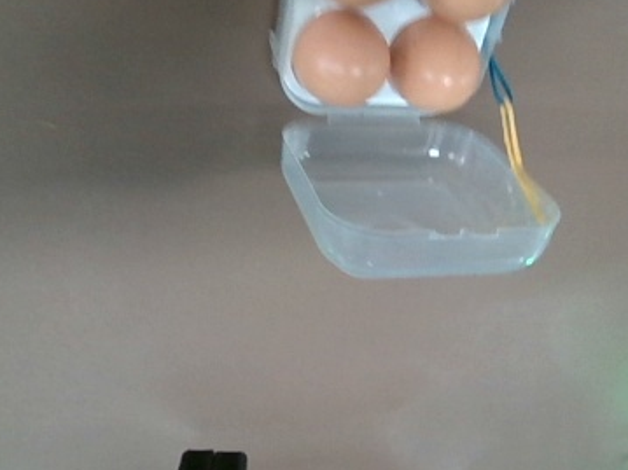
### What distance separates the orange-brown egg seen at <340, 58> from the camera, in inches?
11.4

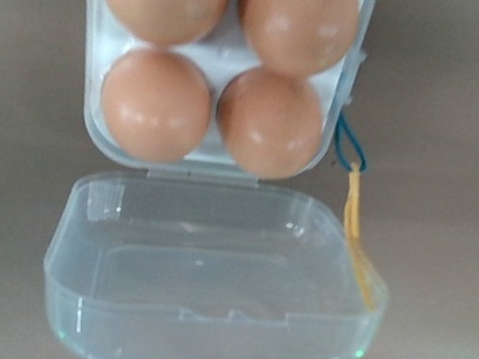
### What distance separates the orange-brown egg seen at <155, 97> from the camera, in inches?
7.3

